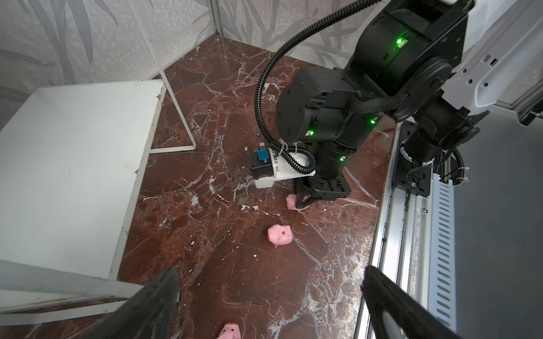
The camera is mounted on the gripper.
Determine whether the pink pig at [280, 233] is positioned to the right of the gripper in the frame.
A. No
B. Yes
B.
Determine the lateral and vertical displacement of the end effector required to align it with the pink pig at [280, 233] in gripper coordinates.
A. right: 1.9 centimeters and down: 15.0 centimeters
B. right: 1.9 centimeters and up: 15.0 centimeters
A.
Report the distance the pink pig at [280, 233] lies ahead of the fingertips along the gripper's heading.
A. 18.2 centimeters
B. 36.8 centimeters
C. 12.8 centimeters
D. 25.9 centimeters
A.
